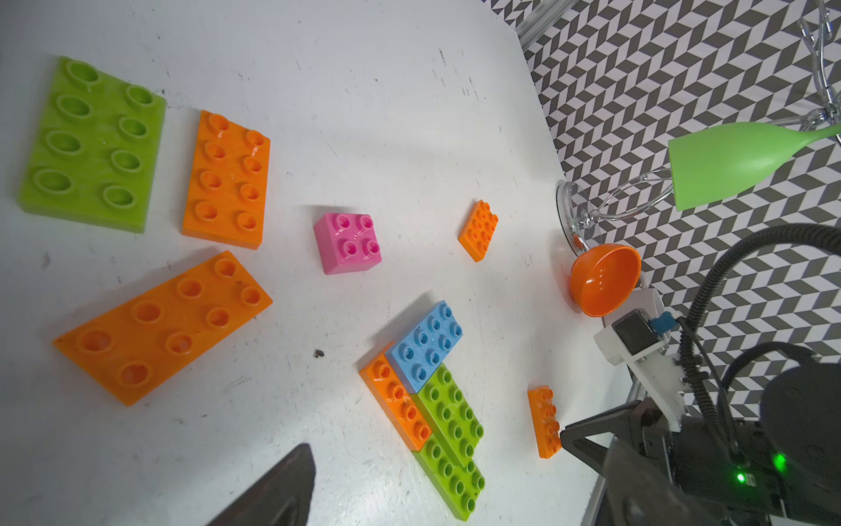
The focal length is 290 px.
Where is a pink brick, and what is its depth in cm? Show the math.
Position in the image: (348, 247)
Edge pixels: (318, 248), (375, 234)
Size in pixels = sqrt((375 - 318)**2 + (248 - 234)**2) = 59 px
Physical size ~ 3.6 cm
Depth = focal length * physical size / size in pixels = 290 * 3.6 / 59 = 17.7 cm
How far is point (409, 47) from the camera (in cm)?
31.4
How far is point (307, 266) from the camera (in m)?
0.181
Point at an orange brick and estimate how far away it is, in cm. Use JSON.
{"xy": [144, 340], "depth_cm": 11.8}
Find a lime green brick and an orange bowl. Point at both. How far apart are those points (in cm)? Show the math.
Lime green brick: at (439, 400), depth ~ 20.8 cm
Orange bowl: at (606, 269), depth ~ 45.5 cm
Difference in the image plane ~ 26.9 cm
Depth difference = 45.5 - 20.8 = 24.7 cm
Straight-line distance = sqrt(difference in the image plane**2 + depth difference**2) = sqrt(26.9**2 + 24.7**2) = 36.5 cm
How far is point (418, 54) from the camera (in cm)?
32.3
